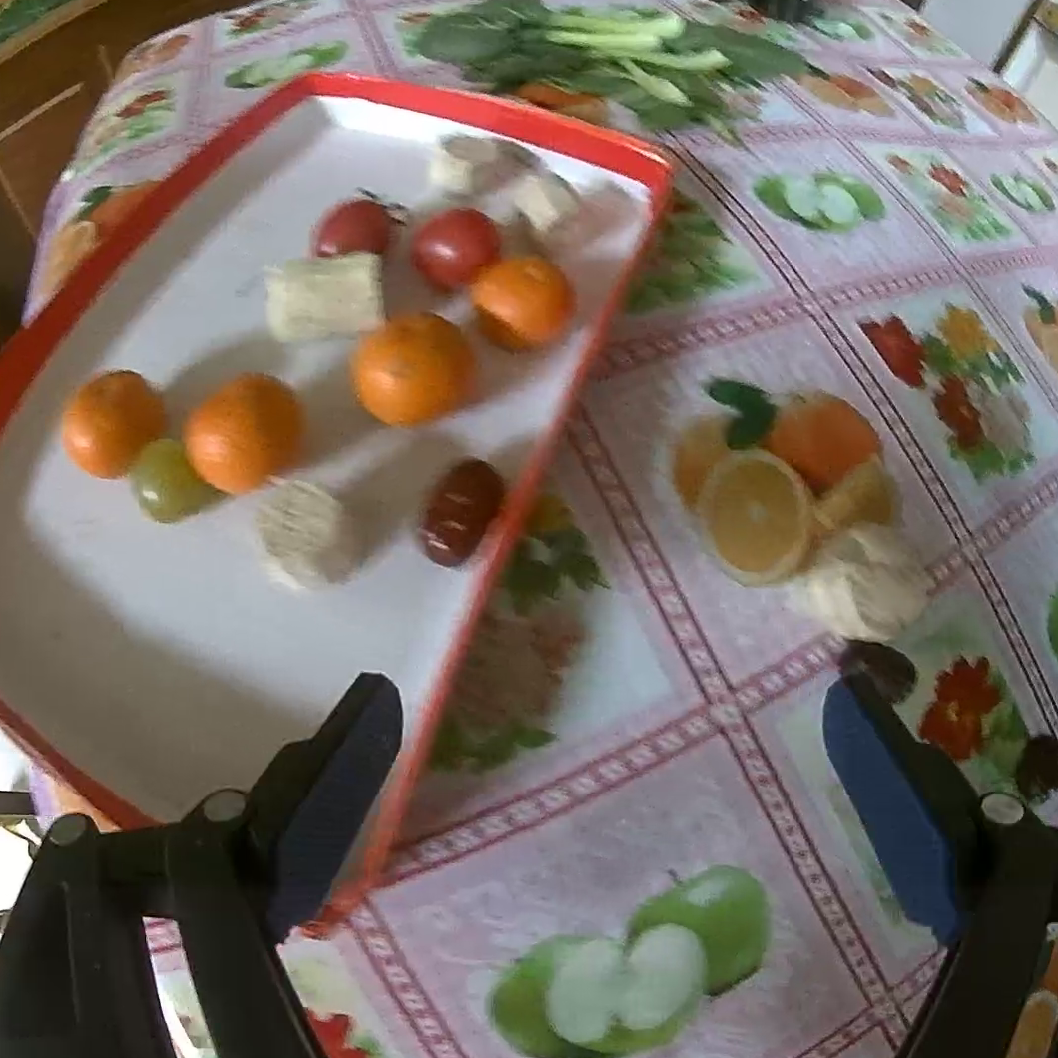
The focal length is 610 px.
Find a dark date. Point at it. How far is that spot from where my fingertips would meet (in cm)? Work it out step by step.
Where the fingertips would meet: pixel (610, 671), depth ≈ 13.1 cm
Dark date: pixel (467, 498), depth ≈ 16.1 cm
Ahead = object depth − fingertip depth = 16.1 − 13.1 = 3.0 cm
Right of the fingertips ≈ -3.8 cm
Down from the fingertips ≈ -3.8 cm
Total distance = √(ahead² + right² + down²) = √(3.0² + (-3.8)² + (-3.8)²) = 6.2 cm
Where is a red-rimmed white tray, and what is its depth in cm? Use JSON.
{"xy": [140, 652], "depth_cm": 13.7}
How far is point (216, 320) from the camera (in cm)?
18.6
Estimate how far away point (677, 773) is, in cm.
16.4
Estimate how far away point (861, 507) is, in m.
0.209
